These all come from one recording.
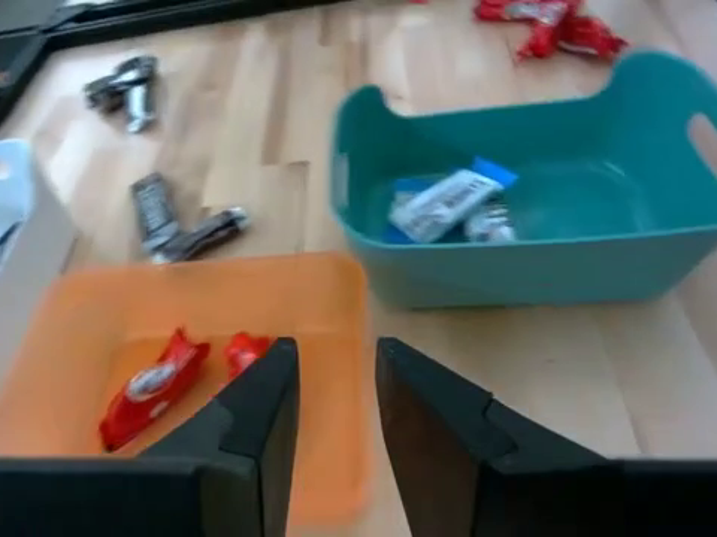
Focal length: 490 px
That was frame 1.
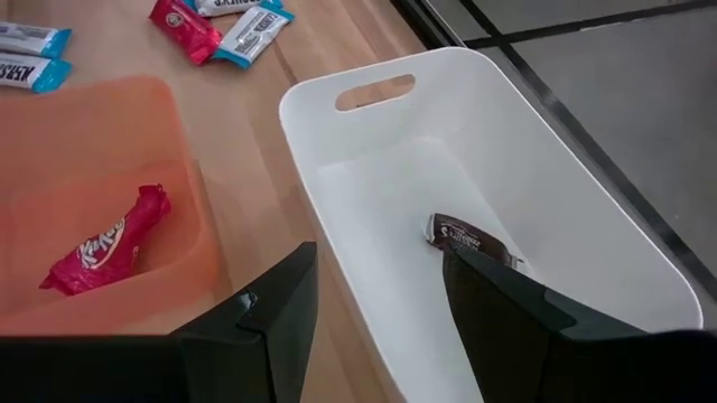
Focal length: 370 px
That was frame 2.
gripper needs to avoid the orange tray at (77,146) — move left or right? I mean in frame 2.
right
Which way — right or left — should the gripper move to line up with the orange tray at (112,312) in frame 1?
left
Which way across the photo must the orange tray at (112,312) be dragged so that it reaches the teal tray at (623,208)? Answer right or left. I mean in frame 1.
right
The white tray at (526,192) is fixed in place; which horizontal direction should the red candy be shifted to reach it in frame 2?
right
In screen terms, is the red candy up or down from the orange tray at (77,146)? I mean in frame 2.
down
